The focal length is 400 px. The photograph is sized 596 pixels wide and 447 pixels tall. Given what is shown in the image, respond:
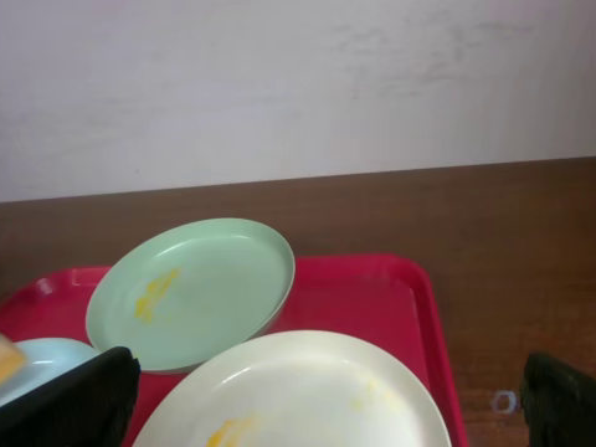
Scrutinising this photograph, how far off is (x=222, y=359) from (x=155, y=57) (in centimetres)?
44.9

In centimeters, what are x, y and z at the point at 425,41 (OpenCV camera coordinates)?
(16.8, -23.9, 51.6)

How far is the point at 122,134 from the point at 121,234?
0.17 meters

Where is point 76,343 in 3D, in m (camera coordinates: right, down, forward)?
(-0.181, 0.099, 0.343)

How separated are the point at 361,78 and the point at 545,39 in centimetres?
24.2

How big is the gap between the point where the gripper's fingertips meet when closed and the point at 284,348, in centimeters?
21.3

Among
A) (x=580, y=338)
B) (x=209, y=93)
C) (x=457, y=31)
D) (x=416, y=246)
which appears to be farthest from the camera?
(x=209, y=93)

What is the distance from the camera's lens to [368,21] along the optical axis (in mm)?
513

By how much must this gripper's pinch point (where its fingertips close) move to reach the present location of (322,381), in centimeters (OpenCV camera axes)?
(1.1, 7.8, 19.0)

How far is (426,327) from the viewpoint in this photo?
1.033 ft

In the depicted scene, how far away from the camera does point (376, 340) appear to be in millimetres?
320

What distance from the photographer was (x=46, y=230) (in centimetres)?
59.8

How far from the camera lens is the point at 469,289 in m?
0.35

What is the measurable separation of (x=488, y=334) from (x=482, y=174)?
1.037 feet

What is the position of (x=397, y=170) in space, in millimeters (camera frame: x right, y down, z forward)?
(154, -81, 607)

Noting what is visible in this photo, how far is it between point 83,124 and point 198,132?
17.6 centimetres

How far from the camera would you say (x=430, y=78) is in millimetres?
537

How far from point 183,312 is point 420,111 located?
41.1cm

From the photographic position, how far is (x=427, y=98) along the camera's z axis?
21.67 inches

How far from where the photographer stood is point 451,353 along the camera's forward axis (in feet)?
0.98

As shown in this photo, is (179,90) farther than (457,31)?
Yes

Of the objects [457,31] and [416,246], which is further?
[457,31]

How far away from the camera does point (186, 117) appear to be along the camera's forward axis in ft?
1.99

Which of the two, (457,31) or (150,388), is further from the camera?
(457,31)

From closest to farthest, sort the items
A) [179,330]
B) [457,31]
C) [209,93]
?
[179,330] < [457,31] < [209,93]

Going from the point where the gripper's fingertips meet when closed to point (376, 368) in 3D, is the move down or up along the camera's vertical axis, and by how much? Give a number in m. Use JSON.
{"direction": "down", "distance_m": 0.065}

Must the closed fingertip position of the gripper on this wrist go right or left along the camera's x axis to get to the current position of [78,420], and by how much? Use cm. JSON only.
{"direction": "left", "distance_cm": 4.7}
